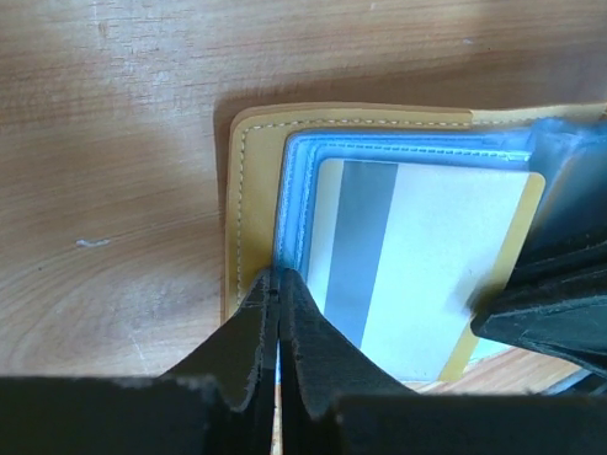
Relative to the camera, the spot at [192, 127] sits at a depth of 11.6 cm.
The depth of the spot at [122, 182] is 11.3 cm.
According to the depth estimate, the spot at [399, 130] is 12.8 cm from the camera.
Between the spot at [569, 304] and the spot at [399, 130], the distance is 6.2 cm.
